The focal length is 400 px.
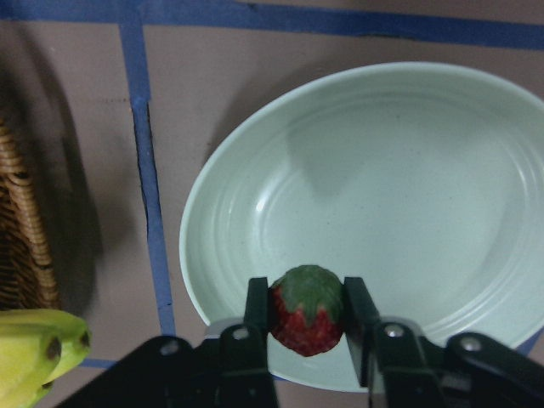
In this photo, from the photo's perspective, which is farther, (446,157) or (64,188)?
(64,188)

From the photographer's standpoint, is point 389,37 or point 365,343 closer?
point 365,343

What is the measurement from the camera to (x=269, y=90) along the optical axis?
17.3 cm

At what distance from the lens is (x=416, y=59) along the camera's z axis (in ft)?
0.542

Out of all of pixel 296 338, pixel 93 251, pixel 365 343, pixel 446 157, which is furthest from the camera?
pixel 93 251

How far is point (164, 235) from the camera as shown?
0.220 m

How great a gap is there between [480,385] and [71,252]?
0.214 m

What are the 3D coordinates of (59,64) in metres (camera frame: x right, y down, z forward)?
(-0.095, -0.060, 0.171)

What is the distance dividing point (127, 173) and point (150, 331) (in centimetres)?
12.0

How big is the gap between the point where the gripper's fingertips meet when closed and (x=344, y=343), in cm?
10.8

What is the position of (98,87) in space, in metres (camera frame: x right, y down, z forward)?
(-0.080, -0.051, 0.176)

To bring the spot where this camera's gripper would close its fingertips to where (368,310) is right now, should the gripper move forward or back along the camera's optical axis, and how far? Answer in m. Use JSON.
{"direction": "back", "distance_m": 0.033}

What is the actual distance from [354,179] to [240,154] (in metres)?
0.057

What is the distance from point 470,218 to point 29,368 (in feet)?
0.667

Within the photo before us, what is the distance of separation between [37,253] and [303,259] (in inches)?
5.05

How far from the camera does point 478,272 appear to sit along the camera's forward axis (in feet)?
0.715

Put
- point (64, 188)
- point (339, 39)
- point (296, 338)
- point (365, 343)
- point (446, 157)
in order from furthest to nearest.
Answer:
1. point (64, 188)
2. point (446, 157)
3. point (339, 39)
4. point (296, 338)
5. point (365, 343)

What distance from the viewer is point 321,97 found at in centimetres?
15.6

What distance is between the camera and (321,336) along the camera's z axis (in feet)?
0.459

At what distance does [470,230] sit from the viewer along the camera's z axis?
20.5 cm

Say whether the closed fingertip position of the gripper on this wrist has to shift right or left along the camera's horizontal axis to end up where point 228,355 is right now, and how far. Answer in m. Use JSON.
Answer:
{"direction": "left", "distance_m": 0.024}

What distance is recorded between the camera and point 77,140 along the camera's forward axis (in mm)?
190

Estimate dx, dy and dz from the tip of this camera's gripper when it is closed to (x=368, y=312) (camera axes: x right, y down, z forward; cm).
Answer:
(1.7, -0.4, -3.4)

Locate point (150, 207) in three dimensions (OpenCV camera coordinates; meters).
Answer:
(-0.068, 0.003, 0.210)

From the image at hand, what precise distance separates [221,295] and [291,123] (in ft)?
0.348

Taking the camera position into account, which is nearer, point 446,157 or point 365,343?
point 365,343

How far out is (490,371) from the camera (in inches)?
3.66
